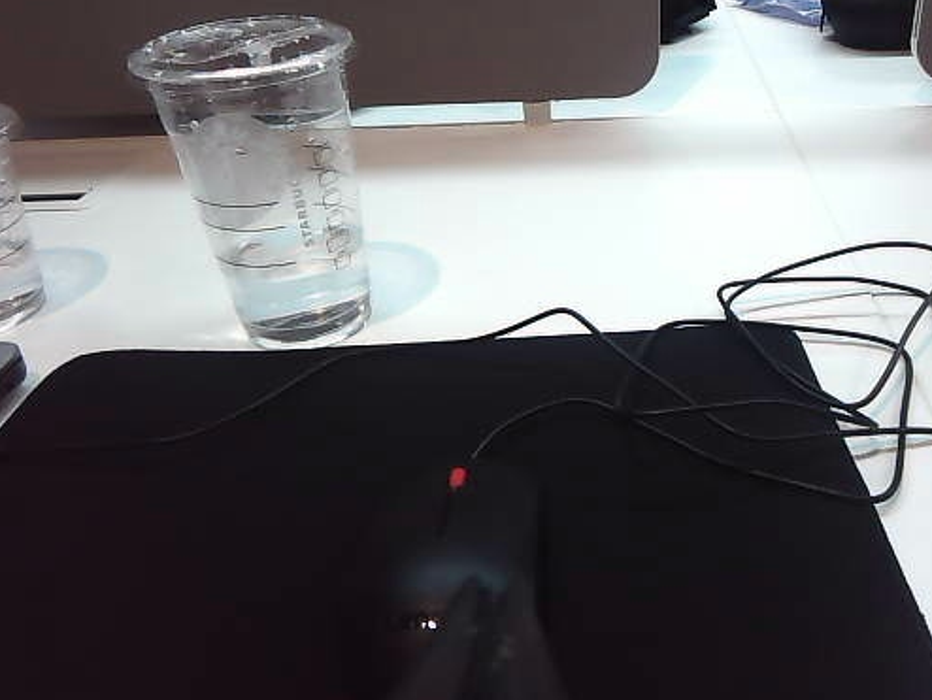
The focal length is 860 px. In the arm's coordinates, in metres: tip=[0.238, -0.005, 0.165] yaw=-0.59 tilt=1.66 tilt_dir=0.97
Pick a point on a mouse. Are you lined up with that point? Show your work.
Mouse: pixel (459, 561)
Where the gripper would land if lowered straight down: below the picture
Gap right in the picture ~ -0.034 m
Gap up in the picture ~ 0.124 m
Picture right, in the arm's axes = (cos(yaw), sin(yaw)) = (cos(-0.59), sin(-0.59)) = (0.831, -0.556)
Picture up, in the arm's axes = (-sin(yaw), cos(yaw)) = (0.556, 0.831)
Move = gap right * picture right + gap up * picture up = -0.034 * (0.831, -0.556) + 0.124 * (0.556, 0.831) = (0.041, 0.122) m
Goal = tip + move = (0.238, -0.005) + (0.041, 0.122) = (0.279, 0.117) m
Distance to move = sqrt(0.041**2 + 0.122**2) = 0.129 m
Lined up (within 0.02 m)? 0.129 >= 0.02, so no
